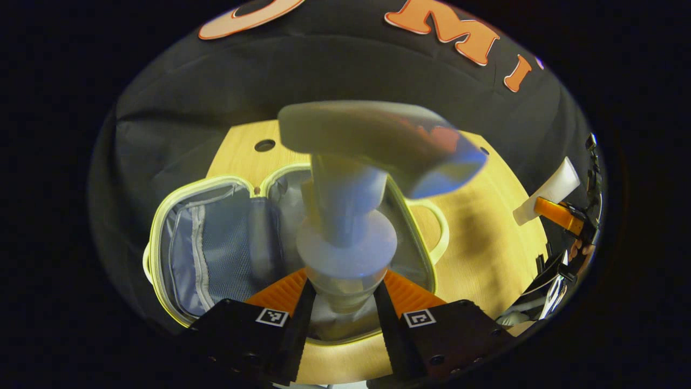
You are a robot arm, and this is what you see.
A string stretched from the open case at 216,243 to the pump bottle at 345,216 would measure 270 millimeters.
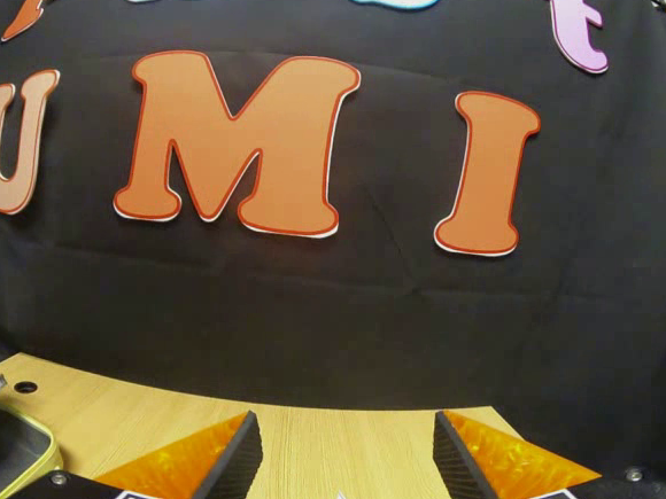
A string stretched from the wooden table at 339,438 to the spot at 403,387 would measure 164 millimeters.
